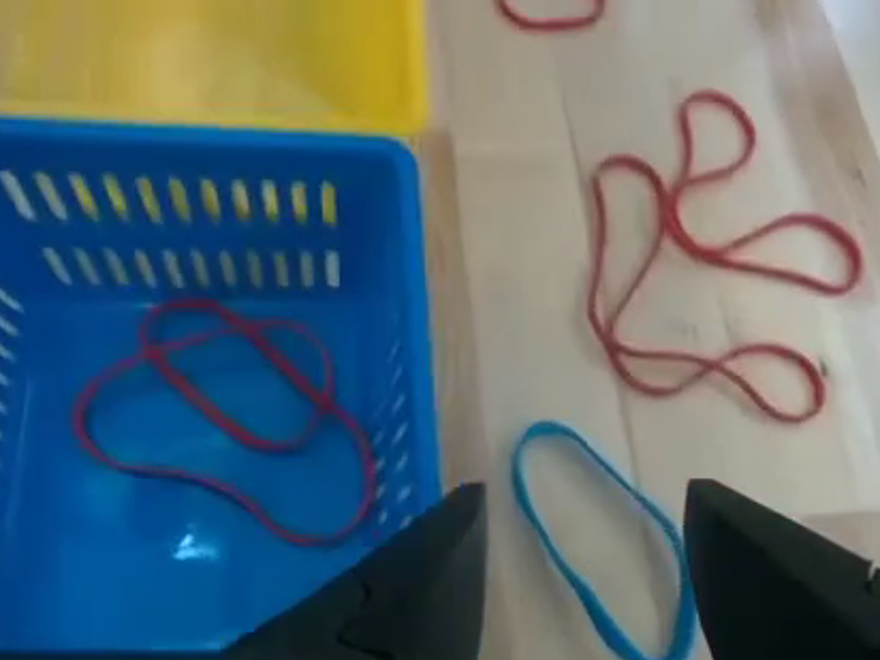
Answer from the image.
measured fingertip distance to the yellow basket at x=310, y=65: 20 centimetres
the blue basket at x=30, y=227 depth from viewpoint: 17 centimetres
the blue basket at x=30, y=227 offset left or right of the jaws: left 13 centimetres
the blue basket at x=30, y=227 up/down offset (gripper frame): up 4 centimetres
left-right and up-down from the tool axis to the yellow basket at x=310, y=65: left 9 centimetres, then up 8 centimetres
